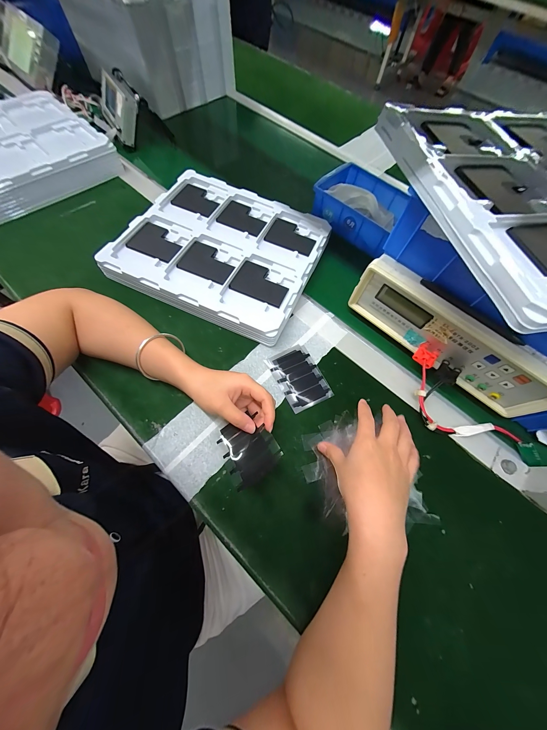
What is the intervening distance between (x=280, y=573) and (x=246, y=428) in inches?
6.43

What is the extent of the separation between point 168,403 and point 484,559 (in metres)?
0.438

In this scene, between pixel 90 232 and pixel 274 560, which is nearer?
pixel 274 560

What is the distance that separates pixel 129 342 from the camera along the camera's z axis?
0.301 metres

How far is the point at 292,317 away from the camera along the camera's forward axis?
40.3cm

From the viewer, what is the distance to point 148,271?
37.7 cm

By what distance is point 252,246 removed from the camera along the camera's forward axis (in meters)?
0.414

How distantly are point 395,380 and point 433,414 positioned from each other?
0.068 metres

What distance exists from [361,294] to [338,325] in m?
0.061

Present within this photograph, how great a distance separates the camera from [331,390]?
35.4cm

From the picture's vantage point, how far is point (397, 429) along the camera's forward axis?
27.8 centimetres

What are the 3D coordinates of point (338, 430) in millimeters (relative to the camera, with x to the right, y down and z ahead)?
(92, 92, 331)

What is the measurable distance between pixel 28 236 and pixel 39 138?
0.231 m

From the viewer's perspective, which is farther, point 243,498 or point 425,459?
point 425,459

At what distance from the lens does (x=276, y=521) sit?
281mm

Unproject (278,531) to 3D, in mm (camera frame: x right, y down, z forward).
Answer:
(6, 197, 278)

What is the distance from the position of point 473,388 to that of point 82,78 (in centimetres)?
110.7

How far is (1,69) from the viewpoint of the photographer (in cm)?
61.7

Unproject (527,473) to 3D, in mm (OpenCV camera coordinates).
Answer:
(344, 147, 318)

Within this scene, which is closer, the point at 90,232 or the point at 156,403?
the point at 156,403

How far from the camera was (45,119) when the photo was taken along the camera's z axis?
0.505 metres
